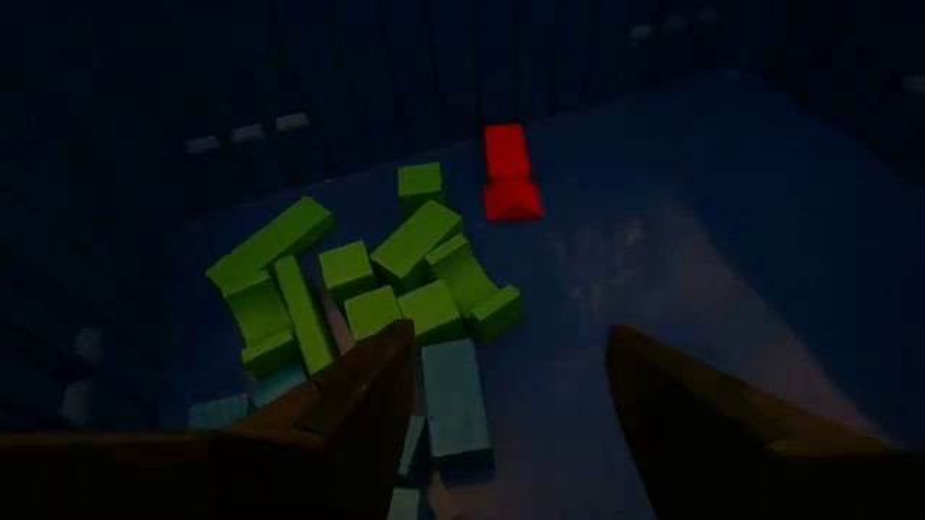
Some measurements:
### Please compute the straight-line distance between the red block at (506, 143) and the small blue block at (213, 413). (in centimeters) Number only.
27.1

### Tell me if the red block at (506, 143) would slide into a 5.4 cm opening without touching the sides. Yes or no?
yes

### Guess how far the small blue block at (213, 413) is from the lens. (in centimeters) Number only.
24.3

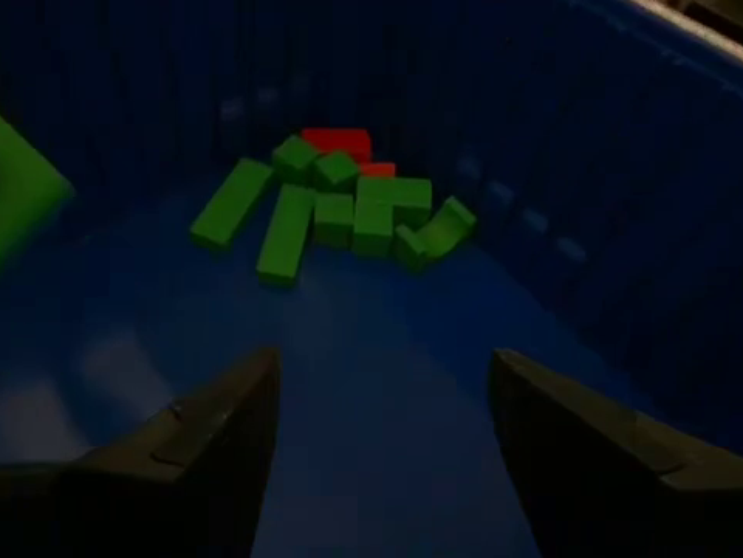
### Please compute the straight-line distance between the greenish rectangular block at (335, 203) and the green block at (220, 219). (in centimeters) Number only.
8.9

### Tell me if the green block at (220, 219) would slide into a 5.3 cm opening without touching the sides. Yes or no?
yes

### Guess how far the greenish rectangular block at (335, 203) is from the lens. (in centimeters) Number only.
39.1

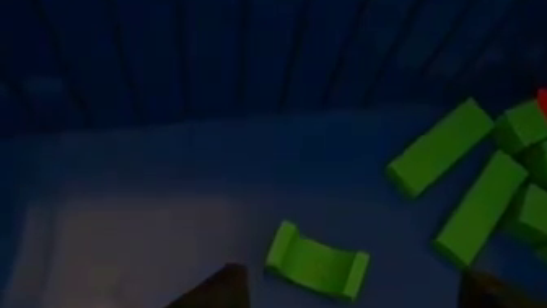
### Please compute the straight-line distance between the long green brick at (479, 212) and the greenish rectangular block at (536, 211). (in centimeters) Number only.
3.8

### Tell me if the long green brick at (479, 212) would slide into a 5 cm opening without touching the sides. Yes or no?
yes

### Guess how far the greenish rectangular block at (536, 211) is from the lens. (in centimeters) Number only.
35.7

